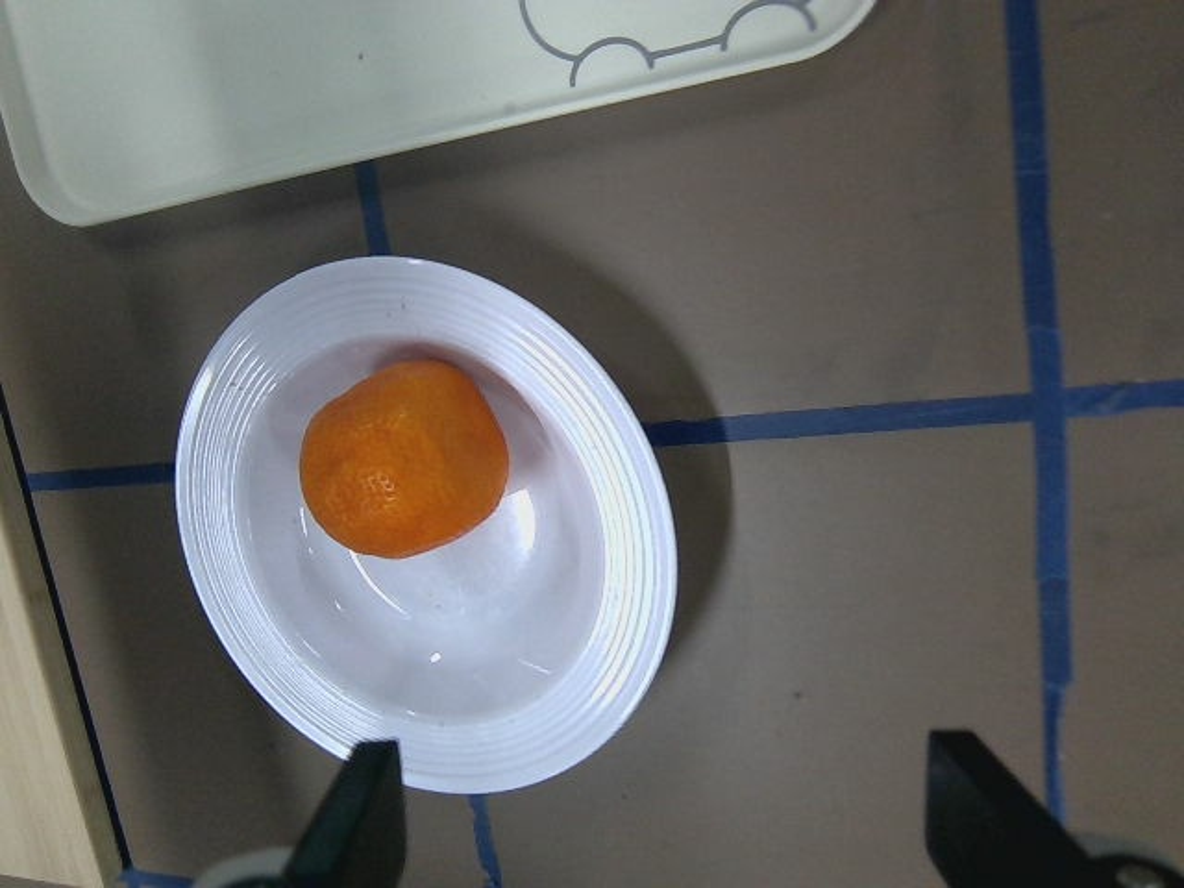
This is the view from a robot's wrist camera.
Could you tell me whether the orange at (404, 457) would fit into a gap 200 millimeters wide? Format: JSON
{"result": true}

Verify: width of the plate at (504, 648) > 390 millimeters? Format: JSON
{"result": false}

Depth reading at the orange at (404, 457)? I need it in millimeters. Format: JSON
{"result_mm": 296}

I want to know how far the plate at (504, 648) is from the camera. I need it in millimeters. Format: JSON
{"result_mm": 368}

